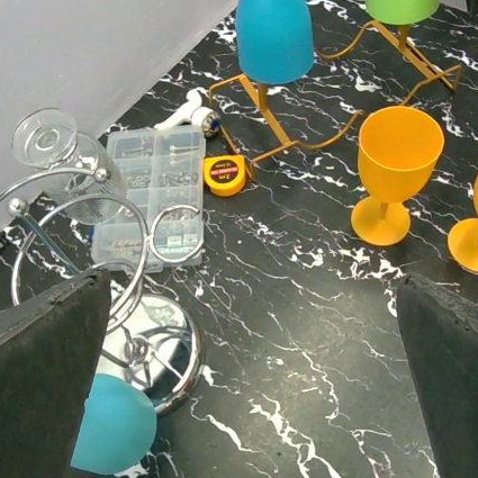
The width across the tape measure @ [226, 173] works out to 0.059 m.
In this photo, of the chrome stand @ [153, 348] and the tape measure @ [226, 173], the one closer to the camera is the chrome stand.
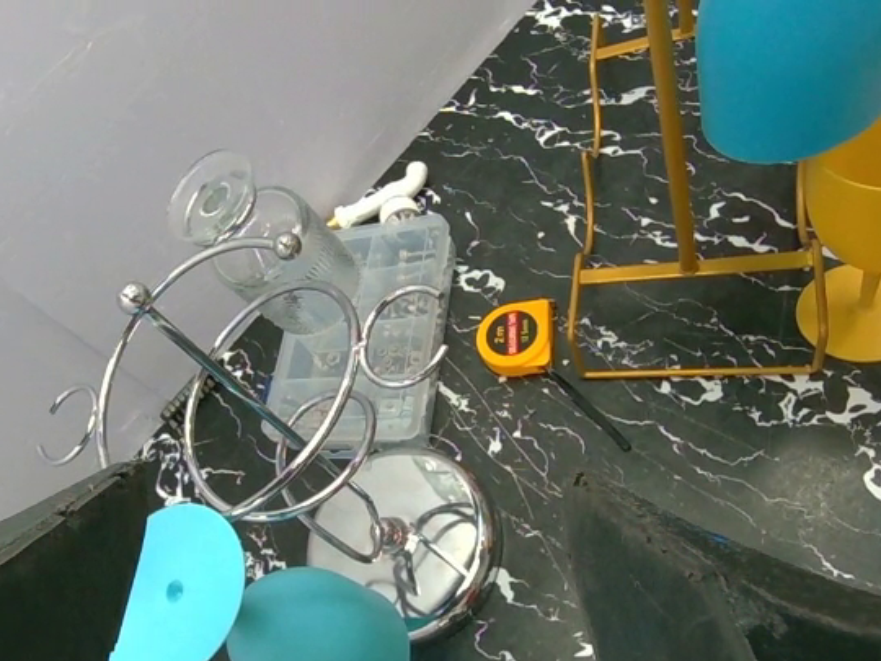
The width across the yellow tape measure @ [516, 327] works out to 0.056 m.
